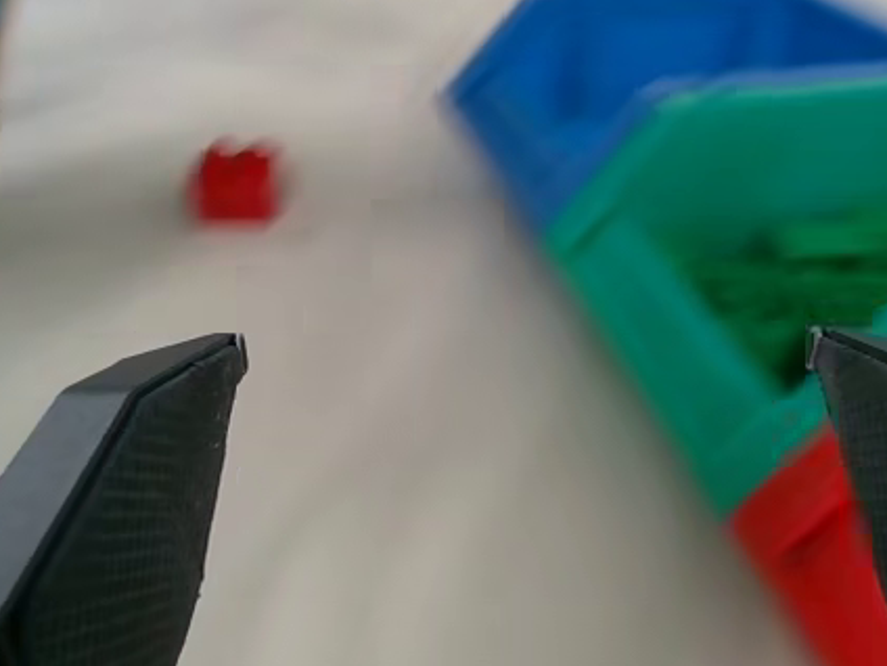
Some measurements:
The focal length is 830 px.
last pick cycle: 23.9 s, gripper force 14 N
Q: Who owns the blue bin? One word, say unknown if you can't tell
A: Unknown
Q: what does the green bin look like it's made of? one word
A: Plastic
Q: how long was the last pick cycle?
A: 23.9 s
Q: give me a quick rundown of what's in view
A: A pale surface with a small red block sitting on its own at the upper left. Blue, green and red bins run down the right side, and the green one has green pieces in it. Two dark gripper fingers show at the left and right edges, and most of the scene is blurry.
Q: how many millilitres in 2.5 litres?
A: 2500 ml
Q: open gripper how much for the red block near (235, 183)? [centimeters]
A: 3.6 cm.
